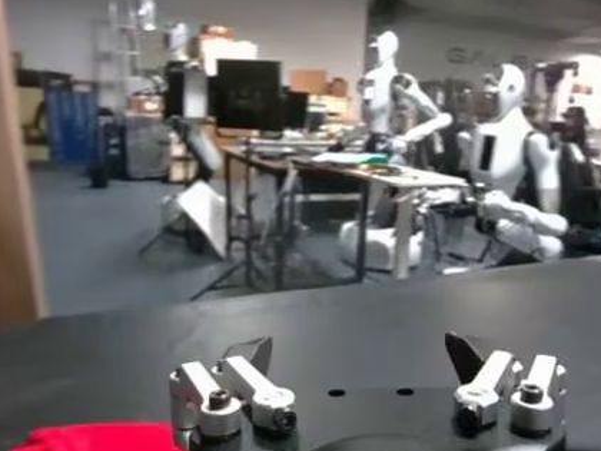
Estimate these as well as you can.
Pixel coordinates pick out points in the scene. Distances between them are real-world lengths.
The spot at (387, 69) and the spot at (540, 159) are 132cm apart.
The camera is separated from the spot at (500, 206) by 169cm.
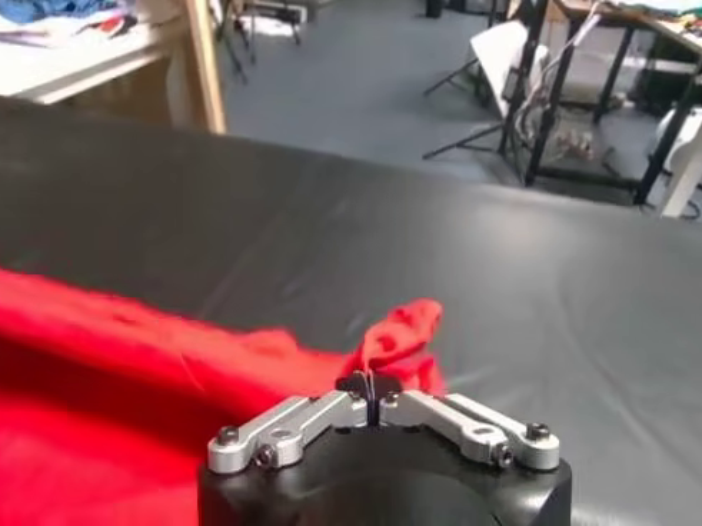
The spot at (609, 503) and the spot at (37, 235) are 47cm apart.
The camera is separated from the spot at (37, 235) by 41cm.
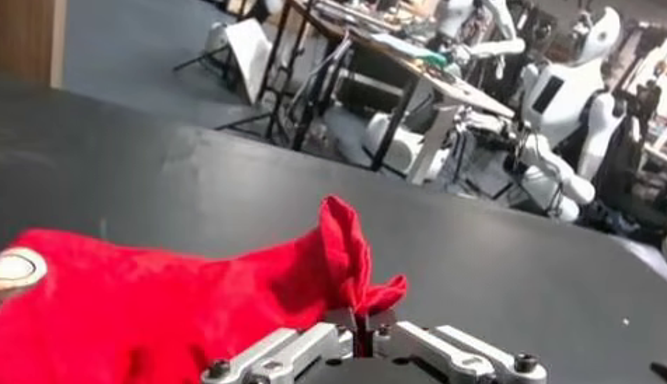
The spot at (206, 2) and the spot at (425, 63) are 446cm apart.
The camera is separated from the spot at (206, 114) by 266cm.
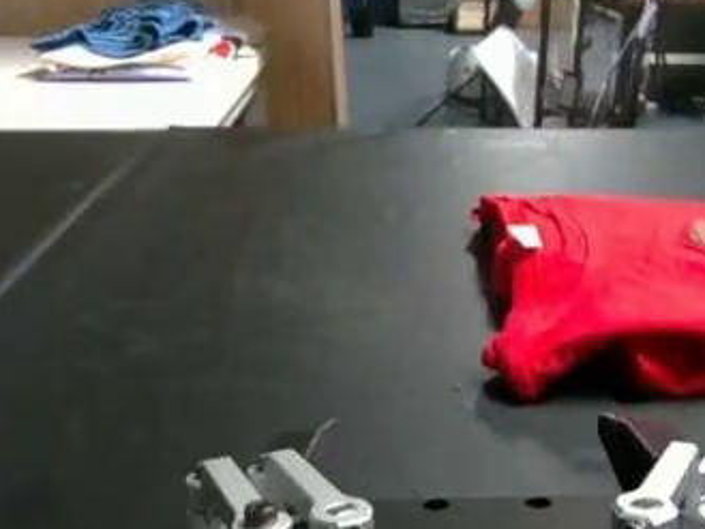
The spot at (283, 150) and the spot at (517, 58) are 294cm apart.
The camera is separated from the spot at (397, 56) by 496cm.
